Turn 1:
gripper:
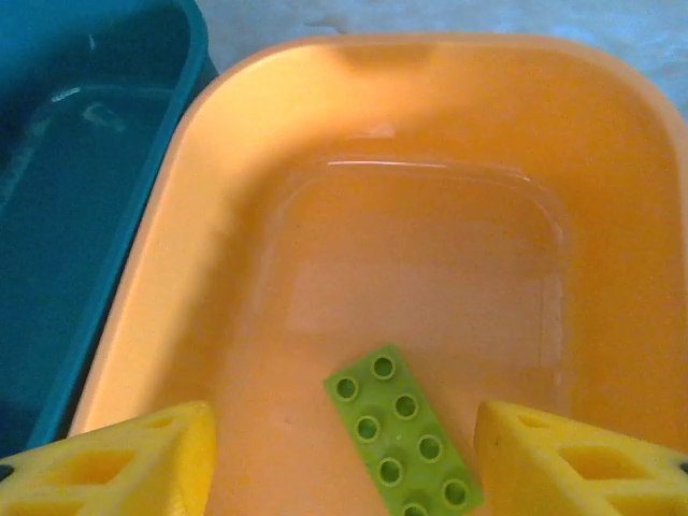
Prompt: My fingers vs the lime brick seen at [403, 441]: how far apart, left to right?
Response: right: 0.021 meters

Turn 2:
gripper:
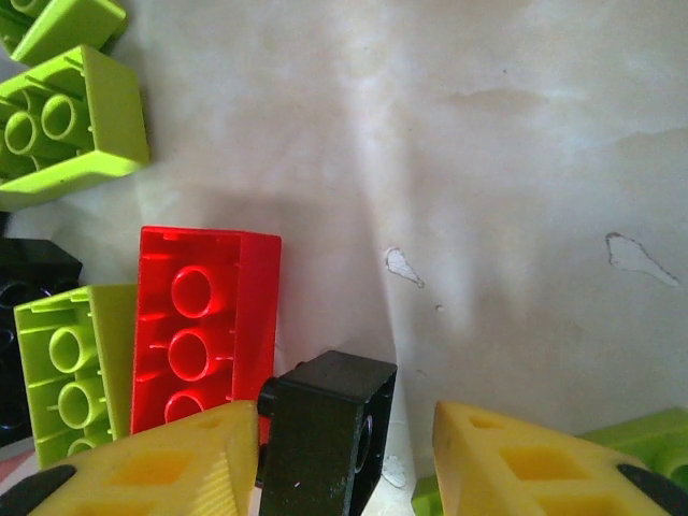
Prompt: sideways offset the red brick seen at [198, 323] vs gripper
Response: left: 0.039 meters

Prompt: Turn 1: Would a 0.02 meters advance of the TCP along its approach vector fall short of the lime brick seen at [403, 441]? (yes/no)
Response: yes

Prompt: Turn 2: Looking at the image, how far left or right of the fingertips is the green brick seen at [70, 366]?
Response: left: 0.080 meters

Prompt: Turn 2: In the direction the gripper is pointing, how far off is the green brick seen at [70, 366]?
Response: about 0.028 meters

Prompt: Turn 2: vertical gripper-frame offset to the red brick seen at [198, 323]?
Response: up: 0.009 meters

